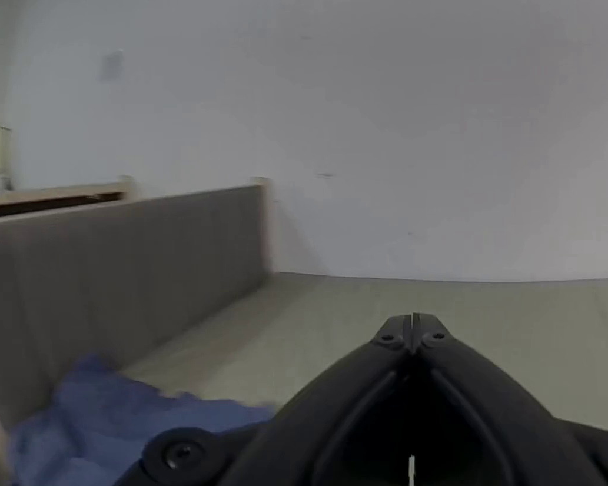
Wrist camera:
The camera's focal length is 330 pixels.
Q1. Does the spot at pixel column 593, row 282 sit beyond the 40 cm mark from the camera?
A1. Yes.

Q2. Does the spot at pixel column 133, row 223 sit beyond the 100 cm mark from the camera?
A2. No.

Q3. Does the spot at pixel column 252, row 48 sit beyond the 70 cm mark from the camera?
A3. Yes.

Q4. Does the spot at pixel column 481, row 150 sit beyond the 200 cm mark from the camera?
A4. No.

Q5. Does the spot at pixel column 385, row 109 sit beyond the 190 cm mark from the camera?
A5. No.

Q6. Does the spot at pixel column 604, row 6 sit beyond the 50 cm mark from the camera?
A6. Yes.

